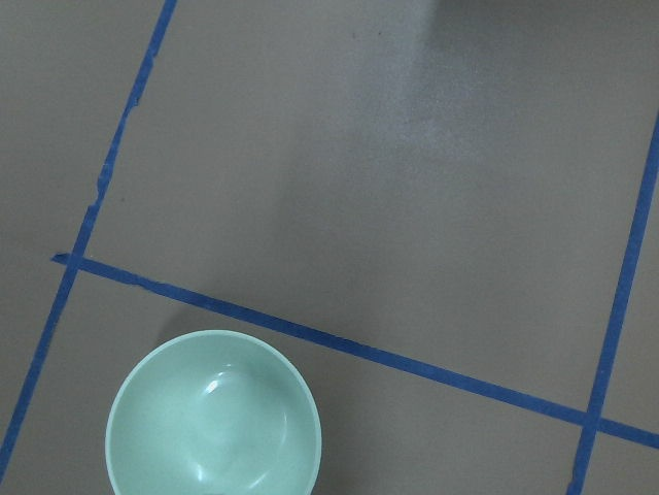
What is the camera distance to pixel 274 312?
355 millimetres

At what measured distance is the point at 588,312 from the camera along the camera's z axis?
13.53 inches

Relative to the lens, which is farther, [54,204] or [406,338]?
[54,204]

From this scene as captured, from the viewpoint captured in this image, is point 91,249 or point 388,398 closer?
point 388,398

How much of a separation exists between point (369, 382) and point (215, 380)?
110 millimetres

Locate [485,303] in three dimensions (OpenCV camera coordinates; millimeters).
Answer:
(113, 42, 348)

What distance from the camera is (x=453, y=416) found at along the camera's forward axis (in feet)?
1.113

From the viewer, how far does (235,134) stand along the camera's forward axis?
373 mm

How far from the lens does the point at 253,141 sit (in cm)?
37.2

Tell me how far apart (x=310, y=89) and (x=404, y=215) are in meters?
0.124

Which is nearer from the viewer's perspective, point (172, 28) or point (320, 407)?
point (320, 407)

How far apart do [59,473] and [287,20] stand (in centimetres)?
38.7

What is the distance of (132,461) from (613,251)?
365mm

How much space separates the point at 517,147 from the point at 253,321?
0.780 ft

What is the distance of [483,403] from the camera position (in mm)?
339

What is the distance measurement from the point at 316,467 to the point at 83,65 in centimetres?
35.5

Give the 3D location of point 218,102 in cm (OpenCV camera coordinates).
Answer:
(-8.9, -11.3, 37.7)

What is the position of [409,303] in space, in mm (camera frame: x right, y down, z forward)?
(58, 43, 351)

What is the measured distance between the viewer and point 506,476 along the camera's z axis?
0.332 metres

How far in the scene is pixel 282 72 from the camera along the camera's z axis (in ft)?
1.240

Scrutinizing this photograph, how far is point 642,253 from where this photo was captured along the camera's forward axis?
347 mm
